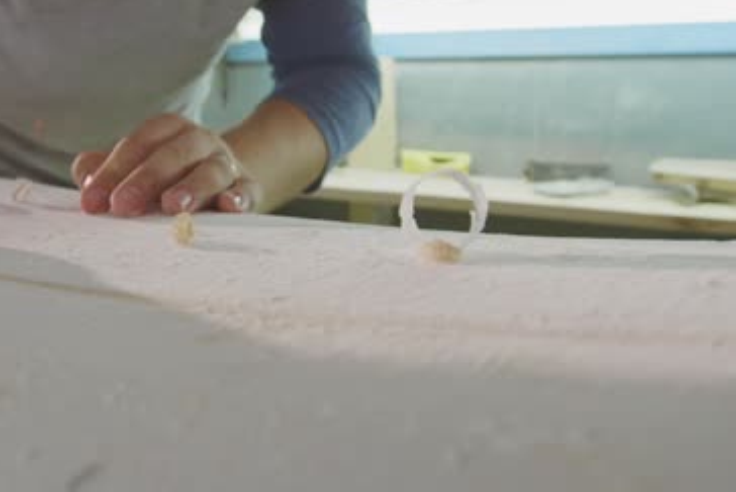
**Question:** So how far away from us is the wood shaving at pixel (439, 243) in this picture? Report lengths in inches.
**Answer:** 20.3

**Question:** In this image, is the wood shaving at pixel (439, 243) narrower than 1.1 inches?
**Answer:** No.

